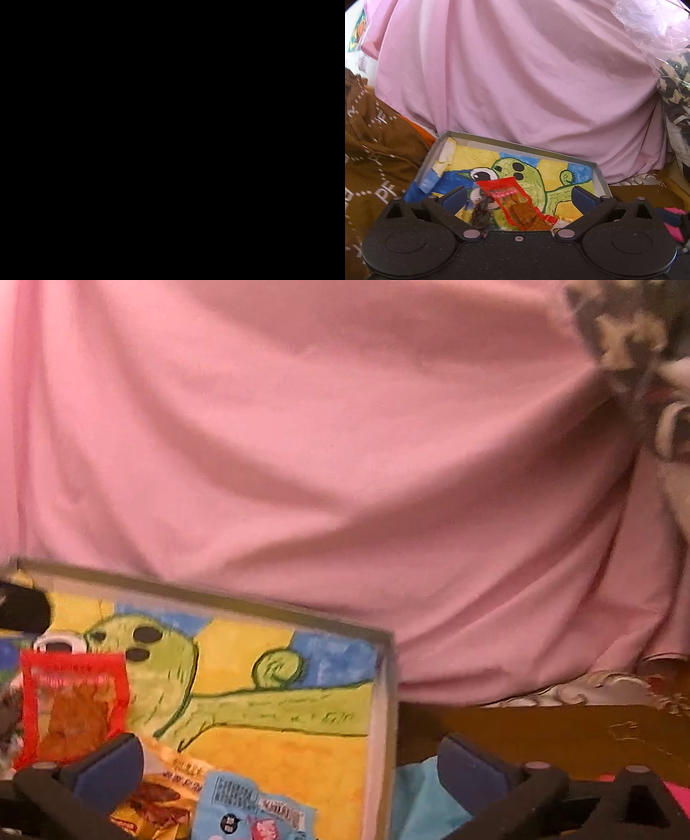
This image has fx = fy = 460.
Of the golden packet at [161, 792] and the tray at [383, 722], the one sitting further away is the tray.
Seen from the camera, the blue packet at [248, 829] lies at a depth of 182 millimeters.
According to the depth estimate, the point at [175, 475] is 360 millimeters from the camera.
